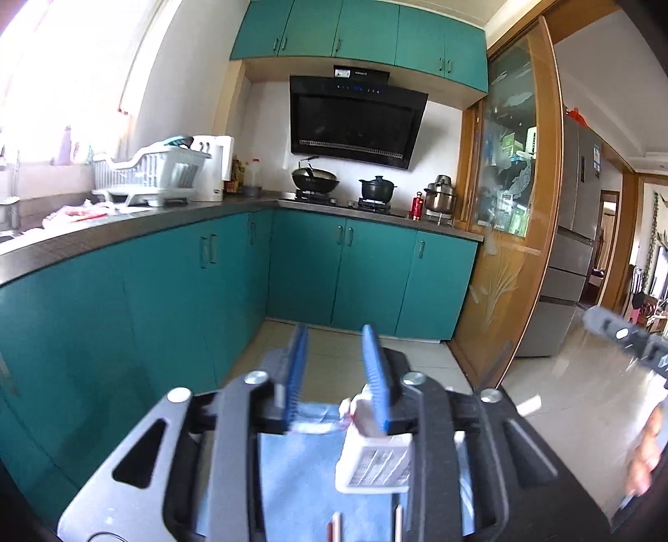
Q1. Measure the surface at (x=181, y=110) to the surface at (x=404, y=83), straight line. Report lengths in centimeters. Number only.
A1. 151

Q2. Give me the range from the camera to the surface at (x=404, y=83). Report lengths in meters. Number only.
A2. 1.49

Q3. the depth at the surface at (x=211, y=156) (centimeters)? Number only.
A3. 75

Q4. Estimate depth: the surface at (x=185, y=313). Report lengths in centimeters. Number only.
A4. 67

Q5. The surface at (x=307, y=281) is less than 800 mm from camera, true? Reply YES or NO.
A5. NO

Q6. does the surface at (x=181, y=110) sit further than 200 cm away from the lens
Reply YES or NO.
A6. NO

